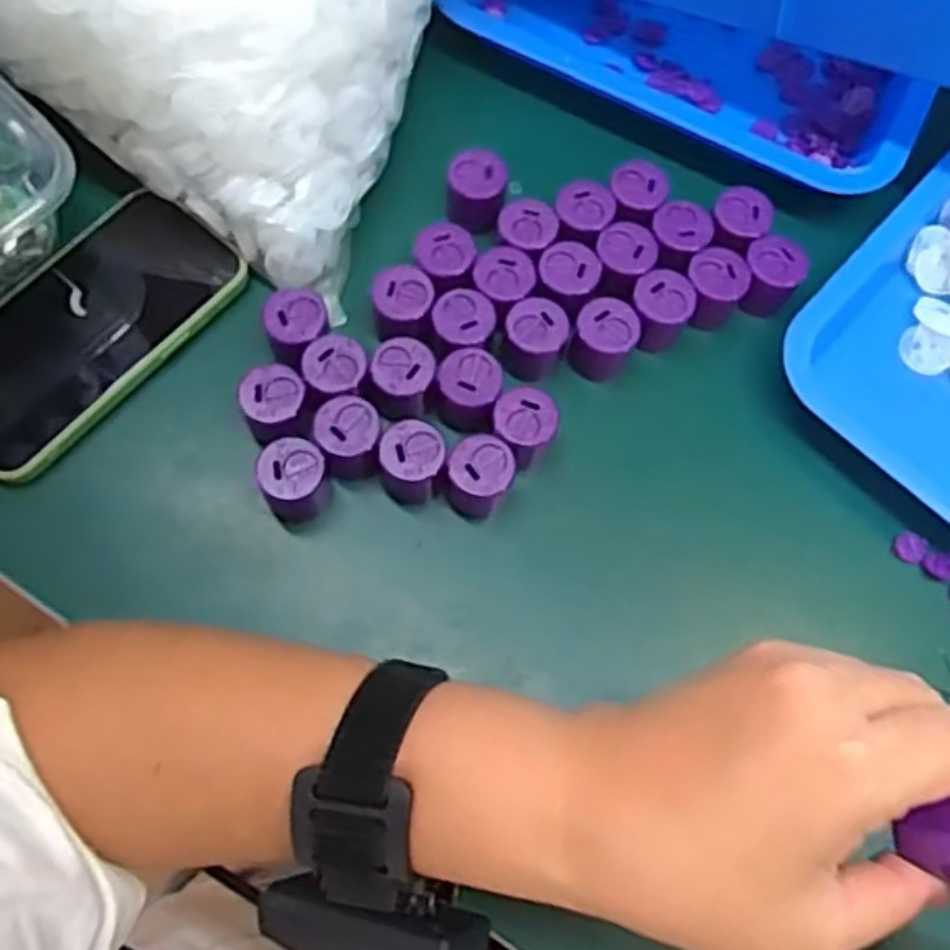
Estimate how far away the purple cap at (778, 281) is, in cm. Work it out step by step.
Edges: (768, 234), (768, 316)
Actual size: about 3.9 cm
Apparent size = 316 - 234 = 82 px
Focal length: about 920 px
Distance from the camera = focal length * actual size / apparent size = 920 * 3.9 / 82 = 43.8 cm
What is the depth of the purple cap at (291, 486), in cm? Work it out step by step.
Edges: (291, 437), (291, 525)
Actual size: about 3.8 cm
Apparent size = 525 - 437 = 88 px
Distance from the camera = focal length * actual size / apparent size = 920 * 3.8 / 88 = 39.7 cm
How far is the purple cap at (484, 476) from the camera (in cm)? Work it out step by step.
Edges: (479, 434), (479, 519)
Actual size: about 3.7 cm
Apparent size = 519 - 434 = 85 px
Distance from the camera = focal length * actual size / apparent size = 920 * 3.7 / 85 = 40.0 cm
